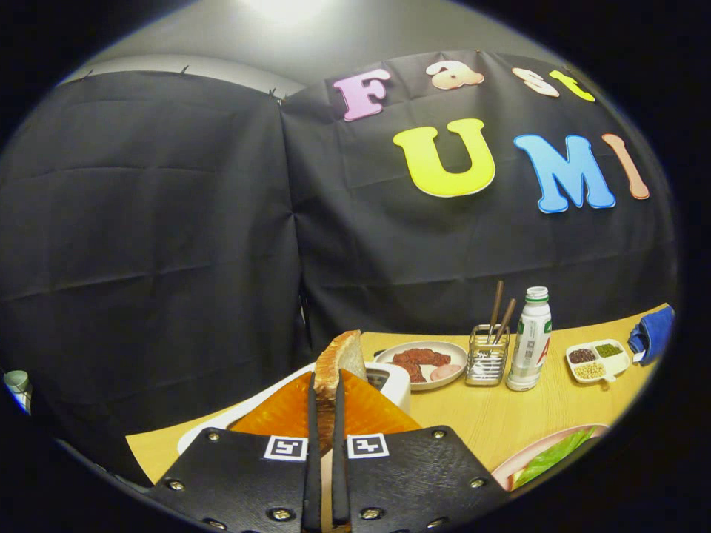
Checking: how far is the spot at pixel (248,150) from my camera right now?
About 75.6 centimeters from the camera.
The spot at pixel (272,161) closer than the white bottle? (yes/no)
no
